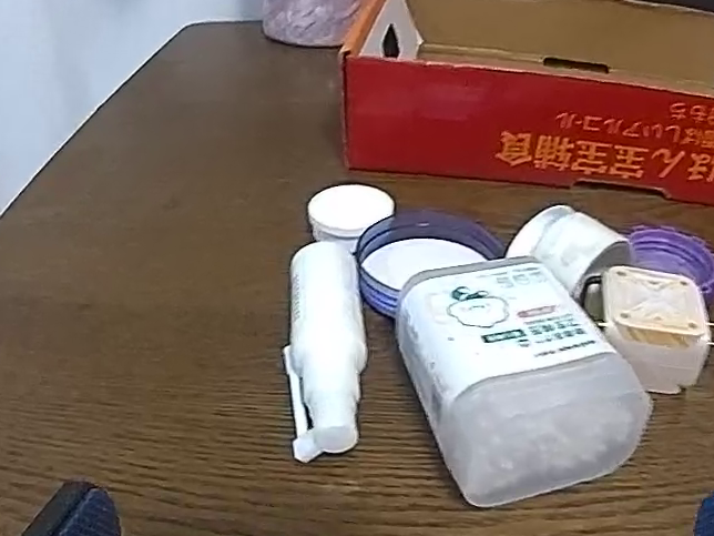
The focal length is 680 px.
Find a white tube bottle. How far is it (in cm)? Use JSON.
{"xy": [326, 356], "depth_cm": 23.9}
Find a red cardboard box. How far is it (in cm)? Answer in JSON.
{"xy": [461, 81], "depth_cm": 34.7}
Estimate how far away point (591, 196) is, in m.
0.38
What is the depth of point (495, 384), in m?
0.20
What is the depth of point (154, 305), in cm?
29.2
